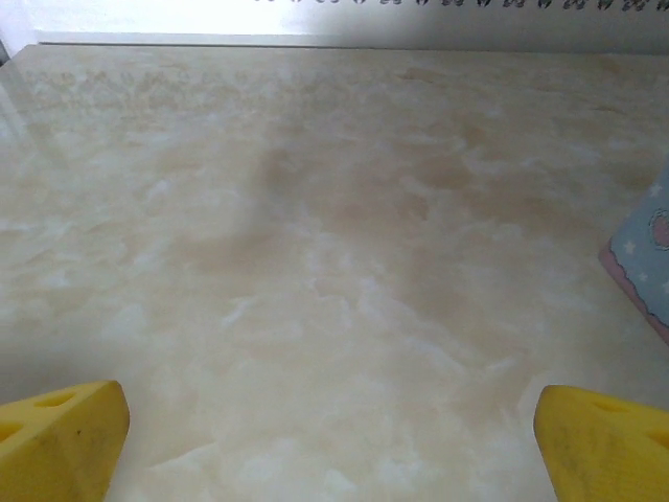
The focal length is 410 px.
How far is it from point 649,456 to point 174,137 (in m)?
0.294

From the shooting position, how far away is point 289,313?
0.189 m

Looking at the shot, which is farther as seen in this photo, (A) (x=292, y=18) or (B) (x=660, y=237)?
(A) (x=292, y=18)

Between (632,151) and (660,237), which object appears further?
(632,151)

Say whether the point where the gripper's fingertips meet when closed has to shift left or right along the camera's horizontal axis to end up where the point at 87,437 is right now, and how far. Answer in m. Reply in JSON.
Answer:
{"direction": "left", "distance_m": 0.048}

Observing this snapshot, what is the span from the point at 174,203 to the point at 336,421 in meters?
0.155

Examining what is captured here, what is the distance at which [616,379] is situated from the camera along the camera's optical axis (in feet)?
0.563

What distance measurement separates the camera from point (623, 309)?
197 millimetres

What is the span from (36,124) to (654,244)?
1.259ft

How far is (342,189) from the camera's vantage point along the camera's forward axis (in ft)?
0.825

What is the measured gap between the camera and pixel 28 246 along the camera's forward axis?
0.212 metres

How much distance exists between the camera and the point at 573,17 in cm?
40.4

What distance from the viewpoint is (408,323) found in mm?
187

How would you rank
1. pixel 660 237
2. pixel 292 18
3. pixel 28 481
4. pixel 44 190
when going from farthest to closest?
pixel 292 18 > pixel 44 190 > pixel 660 237 > pixel 28 481

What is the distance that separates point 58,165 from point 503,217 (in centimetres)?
27.7

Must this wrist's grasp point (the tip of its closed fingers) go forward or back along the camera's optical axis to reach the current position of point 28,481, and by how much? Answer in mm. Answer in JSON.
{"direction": "back", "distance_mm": 28}

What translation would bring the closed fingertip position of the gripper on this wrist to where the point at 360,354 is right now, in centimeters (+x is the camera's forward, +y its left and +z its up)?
(8.3, -1.3, -0.8)

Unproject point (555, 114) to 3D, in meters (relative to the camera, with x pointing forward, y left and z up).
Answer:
(0.324, -0.181, 0.111)

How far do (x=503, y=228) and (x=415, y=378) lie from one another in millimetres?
111

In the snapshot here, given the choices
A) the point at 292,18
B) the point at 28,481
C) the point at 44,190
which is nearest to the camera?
the point at 28,481

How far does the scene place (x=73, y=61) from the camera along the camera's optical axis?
36.3 centimetres

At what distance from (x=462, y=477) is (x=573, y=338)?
3.38 inches

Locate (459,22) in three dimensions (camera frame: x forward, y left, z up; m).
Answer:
(0.403, -0.130, 0.229)

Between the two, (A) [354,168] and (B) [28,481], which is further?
(A) [354,168]

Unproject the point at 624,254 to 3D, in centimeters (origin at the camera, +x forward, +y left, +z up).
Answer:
(20.1, -14.7, 0.0)

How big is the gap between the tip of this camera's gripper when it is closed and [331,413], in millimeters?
70

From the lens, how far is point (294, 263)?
0.690ft
